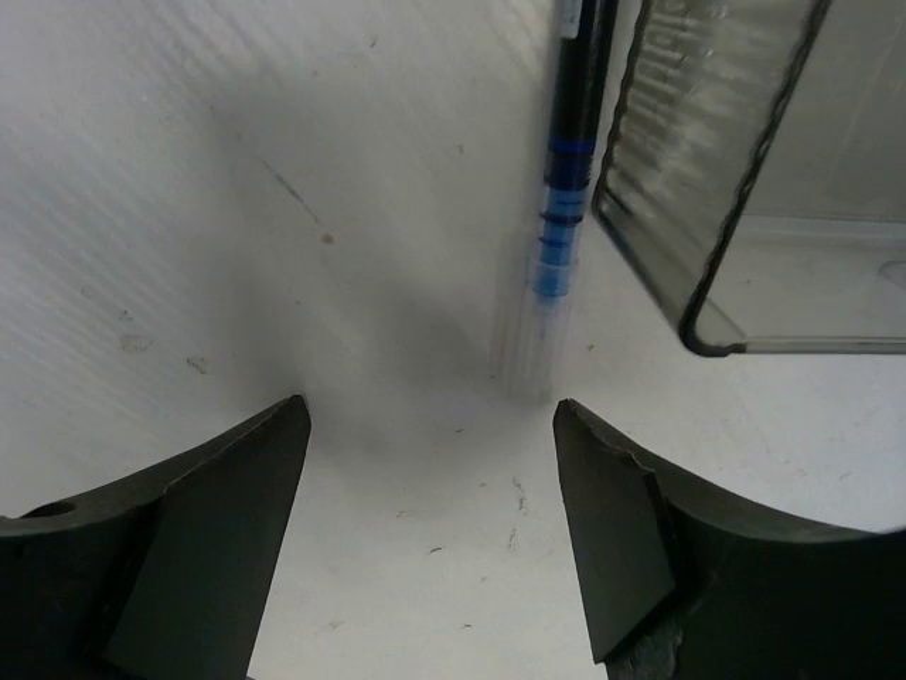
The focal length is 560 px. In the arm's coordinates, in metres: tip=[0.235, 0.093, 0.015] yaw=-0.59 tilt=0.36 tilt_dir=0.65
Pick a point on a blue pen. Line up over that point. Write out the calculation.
Blue pen: at (565, 199)
Spot straight below the gripper: (429, 405)
Gap right in the image ~ 0.030 m
Gap up in the image ~ 0.058 m
Image right, in the arm's axes = (cos(yaw), sin(yaw)) = (cos(-0.59), sin(-0.59)) = (0.831, -0.556)
Image up, in the arm's axes = (-sin(yaw), cos(yaw)) = (0.556, 0.831)
Move = gap right * image right + gap up * image up = 0.030 * (0.831, -0.556) + 0.058 * (0.556, 0.831) = (0.057, 0.032) m
New position = tip + move = (0.235, 0.093) + (0.057, 0.032) = (0.292, 0.125) m
Distance to move = sqrt(0.057**2 + 0.032**2) = 0.065 m
Lined up to begin with (within 0.02 m)? 0.065 >= 0.02, so no
